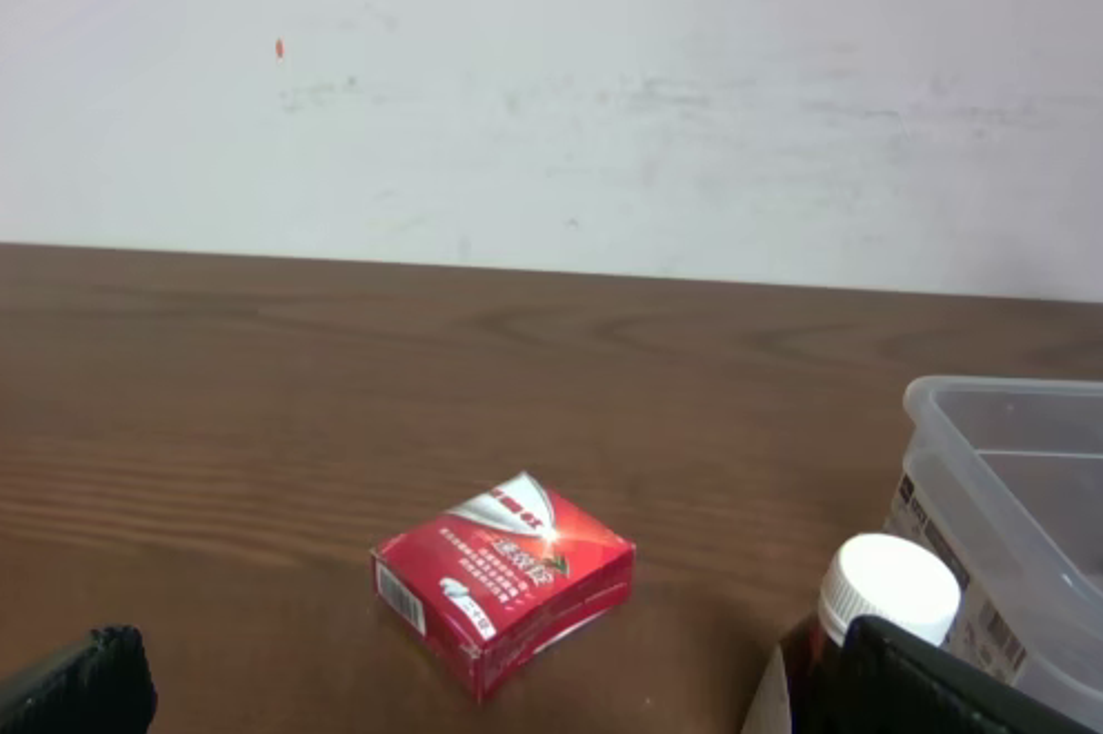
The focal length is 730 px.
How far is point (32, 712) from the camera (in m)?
0.072
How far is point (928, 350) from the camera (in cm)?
52.0
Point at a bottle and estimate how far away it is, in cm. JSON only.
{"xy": [888, 579], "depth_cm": 18.3}
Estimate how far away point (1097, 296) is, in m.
0.596
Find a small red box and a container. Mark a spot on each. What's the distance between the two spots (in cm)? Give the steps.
Small red box: pixel (503, 574), depth ≈ 28.0 cm
Container: pixel (1041, 457), depth ≈ 29.9 cm
Difference across the image ≈ 23.0 cm
Depth difference = 29.9 - 28.0 = 1.9 cm
Total distance = √(difference across the image² + depth difference²) = √(23.0² + 1.9²) = 23.1 cm
